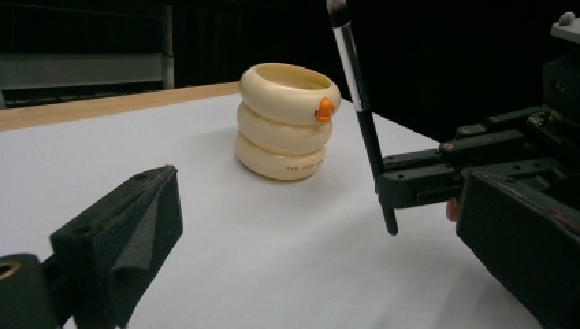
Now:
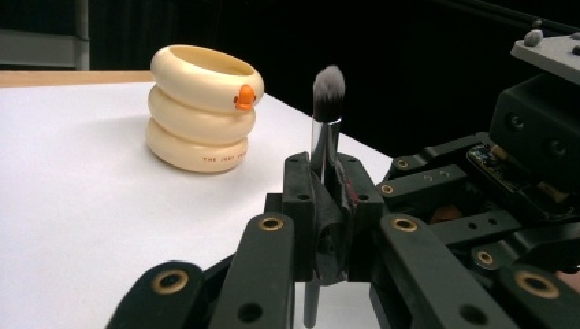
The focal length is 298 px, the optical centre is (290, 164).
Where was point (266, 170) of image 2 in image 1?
[341, 175]
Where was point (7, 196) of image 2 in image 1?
hidden
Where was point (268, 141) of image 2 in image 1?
[343, 146]
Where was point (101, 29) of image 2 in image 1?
[182, 44]
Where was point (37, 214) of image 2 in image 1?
hidden
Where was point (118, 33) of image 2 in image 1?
[195, 46]
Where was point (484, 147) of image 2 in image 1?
moved
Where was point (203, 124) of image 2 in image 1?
[286, 136]
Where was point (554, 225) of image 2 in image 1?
out of view
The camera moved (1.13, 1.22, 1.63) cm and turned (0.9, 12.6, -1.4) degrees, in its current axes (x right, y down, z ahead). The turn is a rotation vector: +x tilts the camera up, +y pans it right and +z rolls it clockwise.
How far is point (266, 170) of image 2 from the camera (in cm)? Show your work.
In image 1: (341, 175)
Lens distortion: small
Without the rotation = (341, 175) rotated by (-0.9, -12.6, 1.4) degrees = (275, 180)
Disparity in y = 180 - 170 = 10 px
Pixels from centre = 180 - 164 = 16 px
Depth = (focal length · move down - pixels from centre · move ahead) / disparity = (298 · 1.22 - 16 · 1.63) / 10 = (363.56 - 26.08) / 10 = 337.48 / 10 = 33.7 cm
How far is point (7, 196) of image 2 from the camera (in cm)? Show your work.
In image 1: hidden, so can't triangulate
Depth by eye ≈ 19.9 cm
